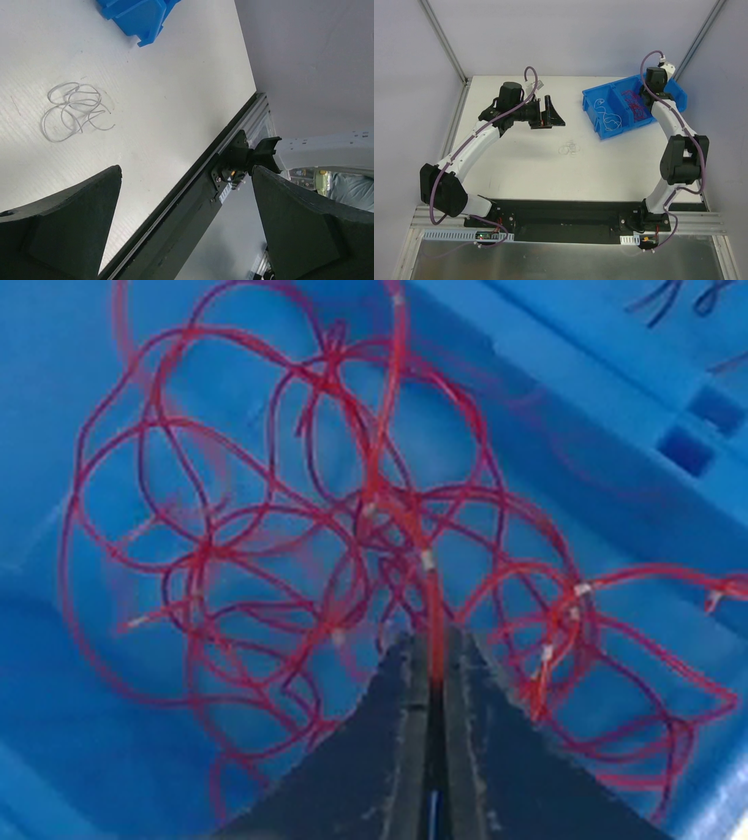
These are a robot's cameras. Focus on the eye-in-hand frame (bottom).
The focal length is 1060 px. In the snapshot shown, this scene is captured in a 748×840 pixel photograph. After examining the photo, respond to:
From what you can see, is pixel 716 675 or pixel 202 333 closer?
pixel 716 675

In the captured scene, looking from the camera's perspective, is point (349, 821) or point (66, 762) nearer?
point (349, 821)

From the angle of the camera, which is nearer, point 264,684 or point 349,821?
point 349,821

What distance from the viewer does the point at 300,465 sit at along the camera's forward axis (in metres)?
0.342

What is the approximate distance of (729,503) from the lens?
21.2cm

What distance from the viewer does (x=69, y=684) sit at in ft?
0.980

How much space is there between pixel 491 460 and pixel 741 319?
91 millimetres

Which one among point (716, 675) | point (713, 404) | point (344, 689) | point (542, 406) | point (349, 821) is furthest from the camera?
point (344, 689)

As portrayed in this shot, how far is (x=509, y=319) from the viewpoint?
0.226m

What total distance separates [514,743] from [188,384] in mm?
271

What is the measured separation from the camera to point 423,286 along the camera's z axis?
9.09 inches

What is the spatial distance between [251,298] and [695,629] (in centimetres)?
17.5

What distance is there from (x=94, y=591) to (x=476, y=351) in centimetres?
16.3

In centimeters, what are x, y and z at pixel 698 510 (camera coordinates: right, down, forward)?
(7.0, -1.1, 22.6)

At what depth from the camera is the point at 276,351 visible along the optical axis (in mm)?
342

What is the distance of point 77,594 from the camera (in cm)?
34.6

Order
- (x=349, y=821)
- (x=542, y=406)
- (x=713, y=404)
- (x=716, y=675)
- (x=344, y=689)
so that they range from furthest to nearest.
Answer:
(x=344, y=689)
(x=716, y=675)
(x=542, y=406)
(x=713, y=404)
(x=349, y=821)

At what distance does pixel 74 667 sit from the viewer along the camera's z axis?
1.035ft

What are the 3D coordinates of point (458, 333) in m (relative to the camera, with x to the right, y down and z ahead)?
(0.020, -0.052, 0.242)

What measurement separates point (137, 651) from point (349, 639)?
67mm

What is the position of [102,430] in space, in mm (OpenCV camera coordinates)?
(-86, -41, 344)

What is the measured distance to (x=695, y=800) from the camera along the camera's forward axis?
0.852 feet

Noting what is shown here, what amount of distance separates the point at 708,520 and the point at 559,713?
0.108 meters
